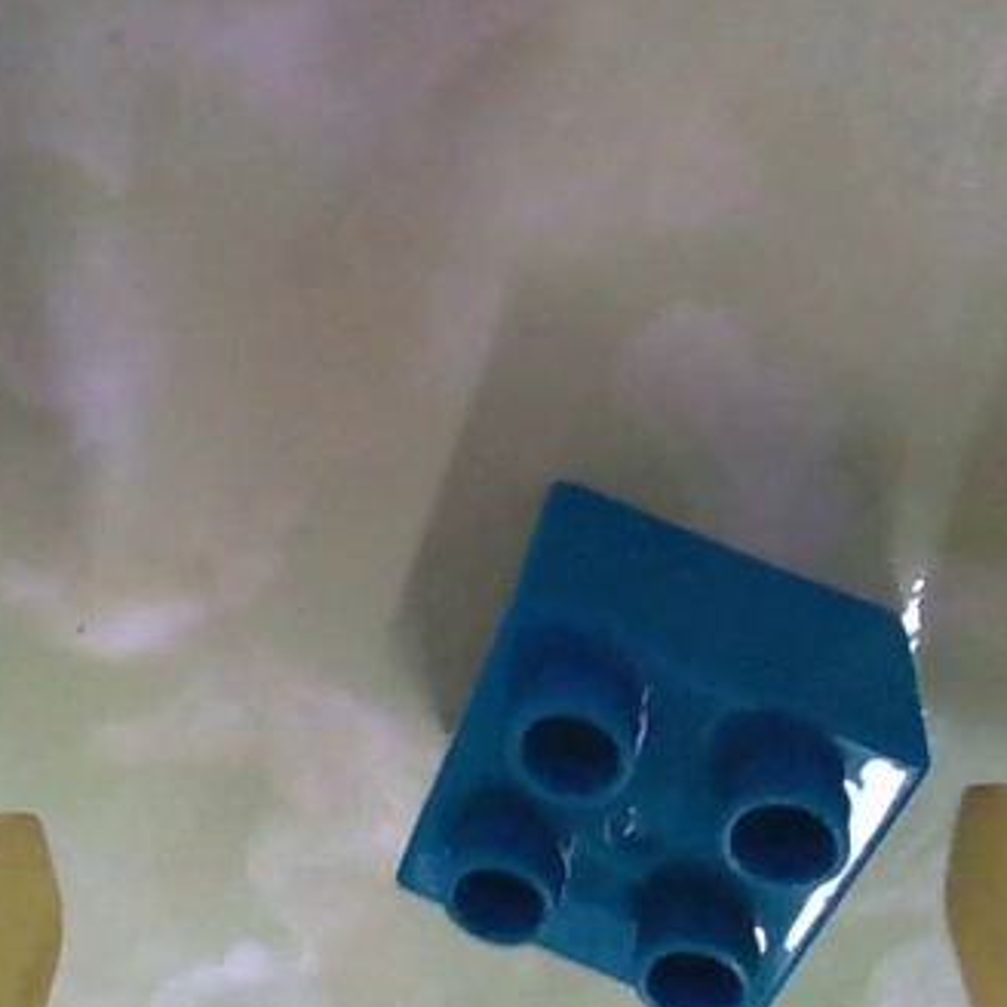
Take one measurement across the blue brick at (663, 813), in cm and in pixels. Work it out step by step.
True size ≈ 3.7 cm
Opposite edges: (600, 972), (764, 565)
Size in pixels = sqrt((764 - 600)^2 + (972 - 565)^2) = 439 px
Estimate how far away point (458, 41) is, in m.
0.09
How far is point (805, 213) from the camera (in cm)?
8.9
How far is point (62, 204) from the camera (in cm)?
10.2
